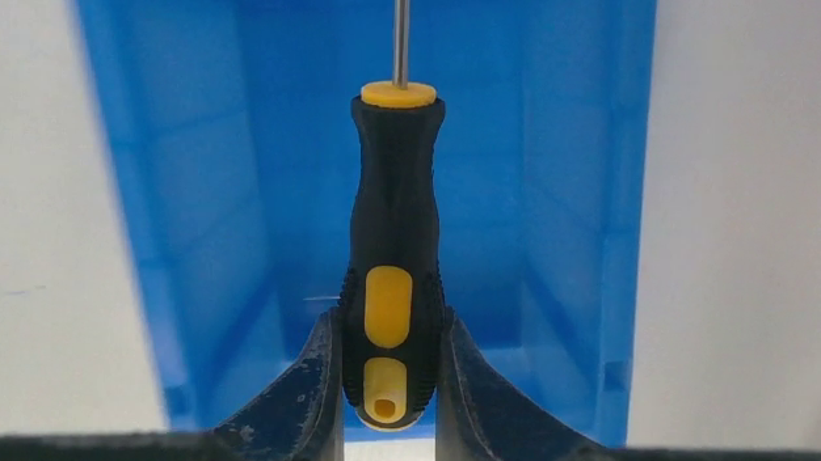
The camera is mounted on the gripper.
What is the fingertip distance to the screwdriver, in cm? Round it. 3 centimetres
